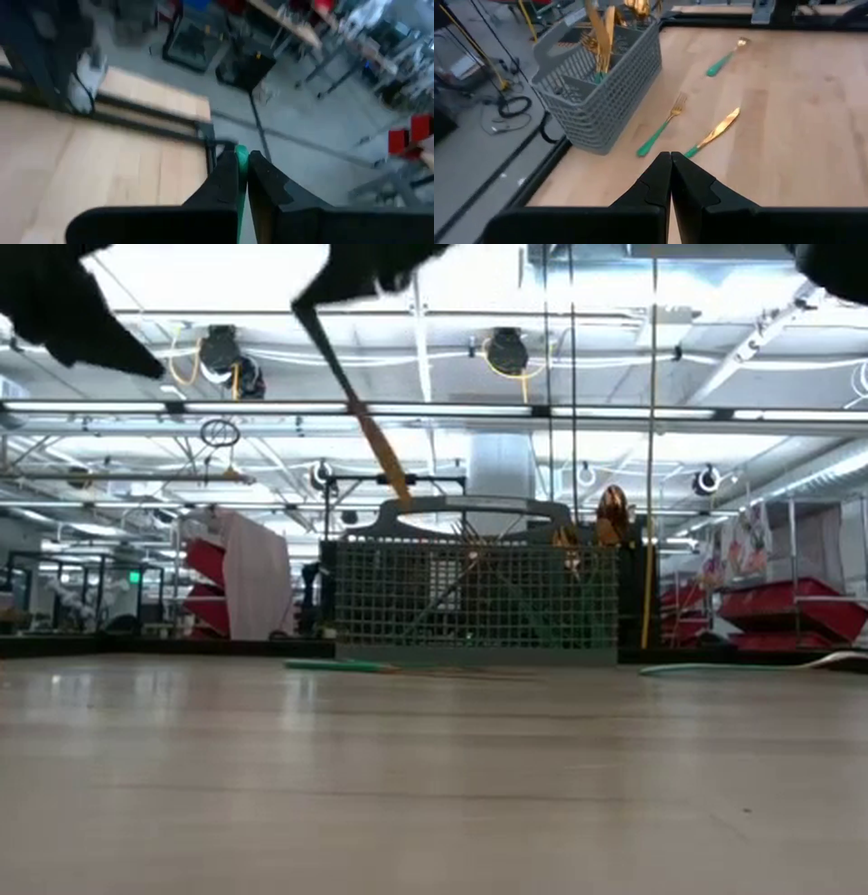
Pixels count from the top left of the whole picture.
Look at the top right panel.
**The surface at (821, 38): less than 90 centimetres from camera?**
Yes

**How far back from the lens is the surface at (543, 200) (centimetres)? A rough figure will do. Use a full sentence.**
Measured from the camera, the surface at (543, 200) is 38 centimetres away.

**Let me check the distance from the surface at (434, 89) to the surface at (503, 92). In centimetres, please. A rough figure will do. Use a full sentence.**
From the surface at (434, 89) to the surface at (503, 92) it is 62 centimetres.

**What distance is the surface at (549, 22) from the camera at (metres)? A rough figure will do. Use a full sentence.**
Relative to the camera, the surface at (549, 22) sits at a depth of 3.22 metres.

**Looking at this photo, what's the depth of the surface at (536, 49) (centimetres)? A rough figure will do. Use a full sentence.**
From the viewpoint of this photo, the surface at (536, 49) is 33 centimetres away.

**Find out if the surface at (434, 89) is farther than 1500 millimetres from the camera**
Yes

